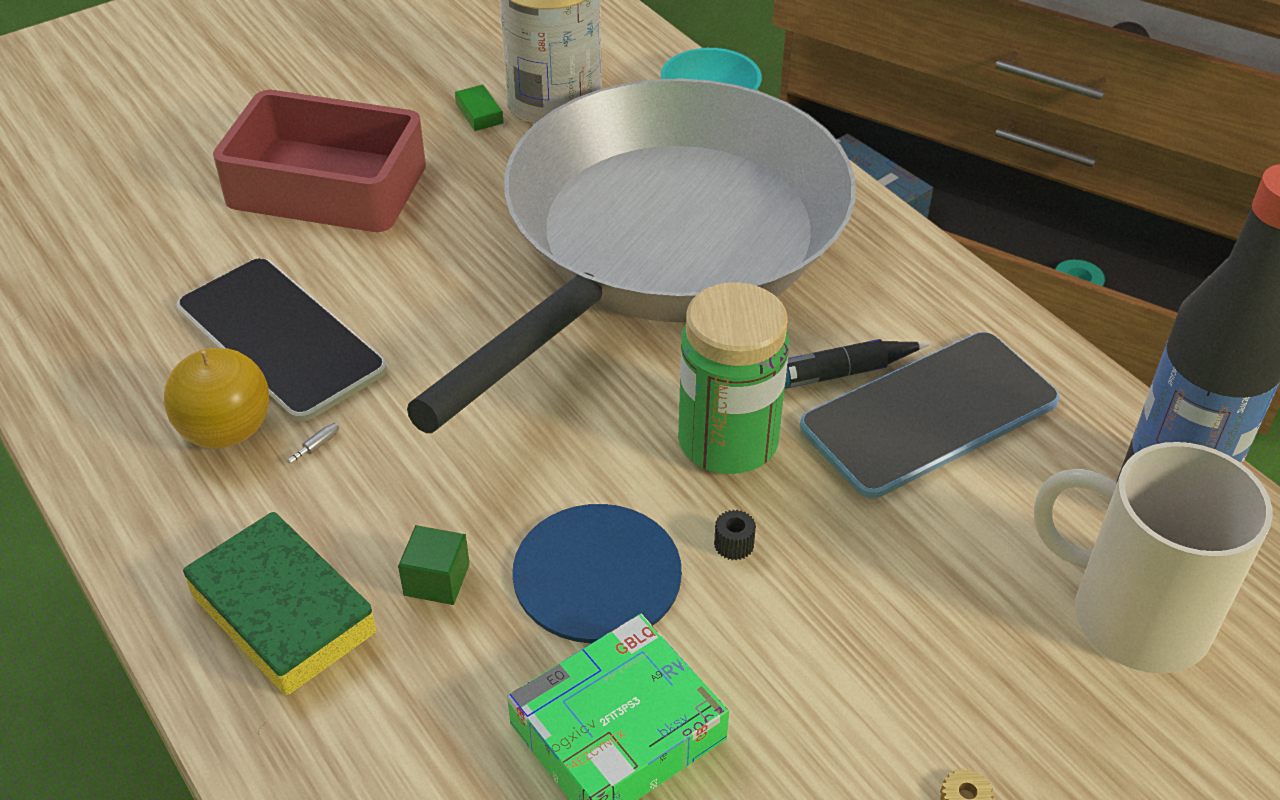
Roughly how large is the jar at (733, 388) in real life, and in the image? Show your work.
Real span ≈ 11.4 cm
Edges: (730, 473), (737, 283)
Span in pixels = √((737 − 730)² + (473 − 283)²) = 190 px
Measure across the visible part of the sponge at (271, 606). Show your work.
Real span ≈ 6.3 cm
Edges: (234, 641), (323, 559)
Span in pixels = √((323 − 234)² + (641 − 559)²) = 121 px
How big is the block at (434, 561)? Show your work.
Real span ≈ 3.9 cm
Edges: (427, 599), (440, 529)
Span in pixels = √((440 − 427)² + (599 − 529)²) = 71 px
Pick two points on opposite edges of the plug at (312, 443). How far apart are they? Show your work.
Real span ≈ 3.7 cm
Edges: (288, 462), (337, 425)
Span in pixels = √((337 − 288)² + (462 − 425)²) = 61 px
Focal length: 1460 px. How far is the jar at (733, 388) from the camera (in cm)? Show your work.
Distance from the camera = focal length × real span ÷ span in pixels = 1460 × 11.4 ÷ 190 = 87.6 cm
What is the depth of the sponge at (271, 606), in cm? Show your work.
Distance from the camera = focal length × real span ÷ span in pixels = 1460 × 6.3 ÷ 121 = 76.0 cm
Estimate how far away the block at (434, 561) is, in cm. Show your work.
Distance from the camera = focal length × real span ÷ span in pixels = 1460 × 3.9 ÷ 71 = 80.2 cm
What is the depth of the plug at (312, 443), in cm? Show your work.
Distance from the camera = focal length × real span ÷ span in pixels = 1460 × 3.7 ÷ 61 = 88.6 cm
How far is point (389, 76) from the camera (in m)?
1.163
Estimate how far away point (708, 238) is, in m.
1.019
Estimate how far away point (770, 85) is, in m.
2.265
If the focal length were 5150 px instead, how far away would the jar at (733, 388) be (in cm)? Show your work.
Distance from the camera = focal length × real span ÷ span in pixels = 5150 × 11.4 ÷ 190 = 309.0 cm
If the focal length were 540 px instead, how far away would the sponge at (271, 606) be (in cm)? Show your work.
Distance from the camera = focal length × real span ÷ span in pixels = 540 × 6.3 ÷ 121 = 28.1 cm
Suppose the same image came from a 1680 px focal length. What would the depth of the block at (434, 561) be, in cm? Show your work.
Distance from the camera = focal length × real span ÷ span in pixels = 1680 × 3.9 ÷ 71 = 92.3 cm
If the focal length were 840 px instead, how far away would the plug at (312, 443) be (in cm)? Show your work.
Distance from the camera = focal length × real span ÷ span in pixels = 840 × 3.7 ÷ 61 = 51.0 cm
